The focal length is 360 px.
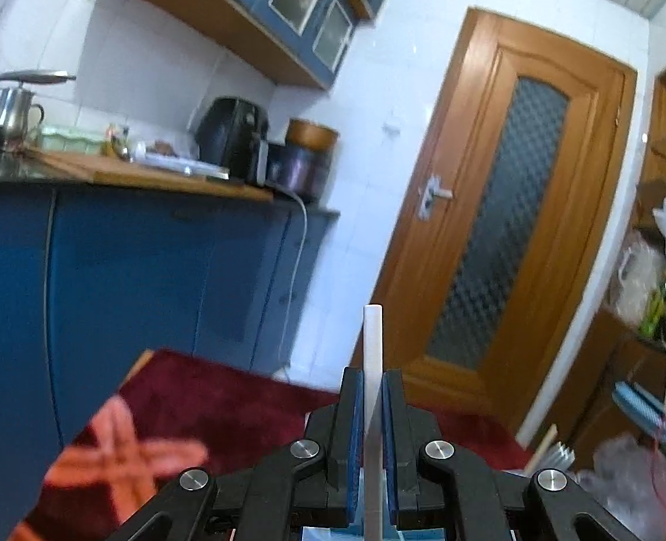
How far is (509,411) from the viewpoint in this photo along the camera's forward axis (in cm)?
136.8

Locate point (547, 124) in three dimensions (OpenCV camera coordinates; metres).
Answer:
(0.860, -0.618, 1.204)

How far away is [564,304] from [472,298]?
1.340ft

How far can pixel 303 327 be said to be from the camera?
1.686 m

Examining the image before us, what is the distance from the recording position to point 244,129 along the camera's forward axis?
3.575 ft

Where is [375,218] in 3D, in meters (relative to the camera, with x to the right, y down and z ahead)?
(0.179, -0.221, 1.527)

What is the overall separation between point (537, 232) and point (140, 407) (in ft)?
4.687

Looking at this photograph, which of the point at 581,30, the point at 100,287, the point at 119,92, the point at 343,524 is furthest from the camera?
the point at 581,30

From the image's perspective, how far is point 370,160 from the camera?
1.508 metres

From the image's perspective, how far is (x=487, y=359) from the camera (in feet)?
4.548

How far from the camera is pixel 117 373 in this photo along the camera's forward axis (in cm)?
67.0

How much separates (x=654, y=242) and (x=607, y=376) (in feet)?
2.575

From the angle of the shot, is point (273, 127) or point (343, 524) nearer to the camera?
point (343, 524)

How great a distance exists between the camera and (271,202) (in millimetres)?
1039

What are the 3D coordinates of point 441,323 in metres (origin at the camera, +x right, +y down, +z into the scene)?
(0.441, 0.216, 1.420)

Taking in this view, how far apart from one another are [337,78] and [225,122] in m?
0.710

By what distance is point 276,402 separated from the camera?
0.426 meters

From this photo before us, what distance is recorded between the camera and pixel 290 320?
1.554 meters

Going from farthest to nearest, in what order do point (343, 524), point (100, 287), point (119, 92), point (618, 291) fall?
point (618, 291) > point (119, 92) > point (100, 287) > point (343, 524)

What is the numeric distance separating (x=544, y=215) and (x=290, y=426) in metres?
1.315

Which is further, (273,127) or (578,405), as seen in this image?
(273,127)

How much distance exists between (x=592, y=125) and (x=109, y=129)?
5.858 feet

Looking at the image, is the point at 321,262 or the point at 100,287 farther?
the point at 321,262
